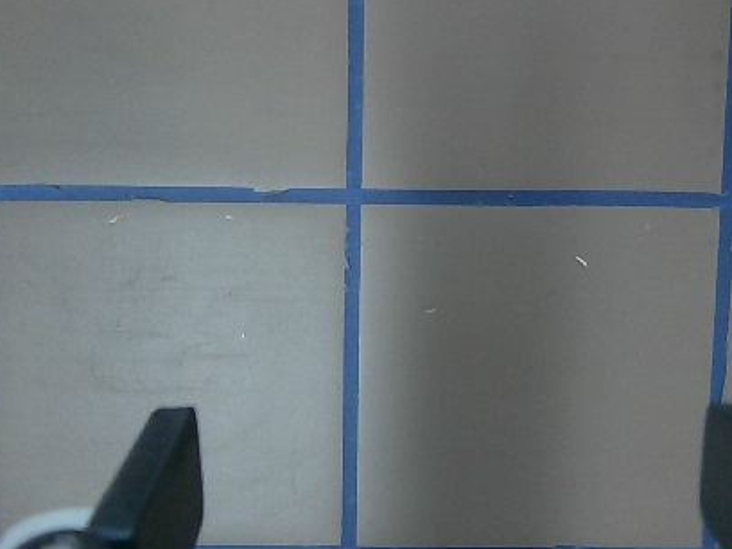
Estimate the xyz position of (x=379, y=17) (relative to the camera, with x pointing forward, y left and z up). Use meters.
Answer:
(0.524, -0.008, 0.164)

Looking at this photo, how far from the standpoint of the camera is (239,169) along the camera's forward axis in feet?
1.773

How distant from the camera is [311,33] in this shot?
52.7cm

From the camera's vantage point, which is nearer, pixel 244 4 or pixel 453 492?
pixel 244 4

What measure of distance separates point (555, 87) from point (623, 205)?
0.089 m

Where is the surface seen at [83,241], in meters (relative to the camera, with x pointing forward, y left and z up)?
(0.550, 0.183, 0.022)

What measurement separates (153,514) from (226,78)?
44.6 centimetres

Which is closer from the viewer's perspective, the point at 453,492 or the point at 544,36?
the point at 544,36

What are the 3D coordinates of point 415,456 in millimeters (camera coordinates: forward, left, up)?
(566, -33, -121)

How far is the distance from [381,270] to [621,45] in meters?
0.211

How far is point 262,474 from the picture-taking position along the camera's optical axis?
57.1cm

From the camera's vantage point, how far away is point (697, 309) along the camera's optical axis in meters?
0.549

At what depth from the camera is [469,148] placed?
0.535 m

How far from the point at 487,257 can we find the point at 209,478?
0.236 metres

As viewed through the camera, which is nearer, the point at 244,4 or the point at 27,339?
the point at 244,4

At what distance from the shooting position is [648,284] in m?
0.547

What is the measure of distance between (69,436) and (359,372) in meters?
0.197

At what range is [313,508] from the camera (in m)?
0.573

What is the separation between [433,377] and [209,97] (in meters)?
0.233

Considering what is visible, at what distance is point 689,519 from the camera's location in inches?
22.43

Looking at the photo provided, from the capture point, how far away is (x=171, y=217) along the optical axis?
1.792ft
